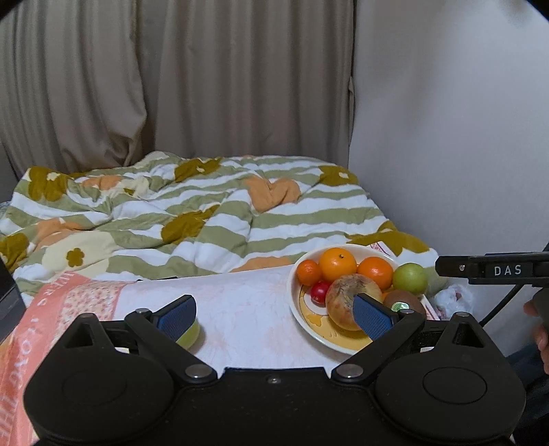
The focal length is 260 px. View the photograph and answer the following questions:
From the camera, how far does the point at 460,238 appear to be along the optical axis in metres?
0.69

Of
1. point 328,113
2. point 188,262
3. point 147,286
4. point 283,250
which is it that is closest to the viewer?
point 147,286

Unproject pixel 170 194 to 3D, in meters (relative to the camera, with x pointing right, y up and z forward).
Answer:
(-0.414, 0.175, 0.944)

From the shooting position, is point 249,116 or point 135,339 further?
point 249,116

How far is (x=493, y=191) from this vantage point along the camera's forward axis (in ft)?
1.73

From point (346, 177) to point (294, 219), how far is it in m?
0.42

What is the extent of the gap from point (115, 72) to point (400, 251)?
1.38 meters

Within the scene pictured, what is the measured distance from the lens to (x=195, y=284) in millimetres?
381

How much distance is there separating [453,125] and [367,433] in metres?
0.91

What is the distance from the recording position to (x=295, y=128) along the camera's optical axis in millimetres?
1380

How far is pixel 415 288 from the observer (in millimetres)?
301

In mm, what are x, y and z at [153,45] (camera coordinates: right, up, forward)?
(-606, 961, 897)

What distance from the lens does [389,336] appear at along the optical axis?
0.08 metres

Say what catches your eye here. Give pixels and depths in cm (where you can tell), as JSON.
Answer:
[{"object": "green apple", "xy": [409, 278], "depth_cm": 30.7}, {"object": "small yellow-green fruit", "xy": [189, 335]}, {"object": "white bowl", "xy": [295, 302], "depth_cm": 32.2}, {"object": "striped floral duvet", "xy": [206, 219], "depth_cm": 78.5}, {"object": "red fruit", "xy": [320, 292], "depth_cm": 33.8}]

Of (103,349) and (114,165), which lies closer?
(103,349)

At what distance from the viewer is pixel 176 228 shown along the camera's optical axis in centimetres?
75.1

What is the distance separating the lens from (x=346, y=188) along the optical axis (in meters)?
1.02

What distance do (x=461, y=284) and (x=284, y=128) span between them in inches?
46.05
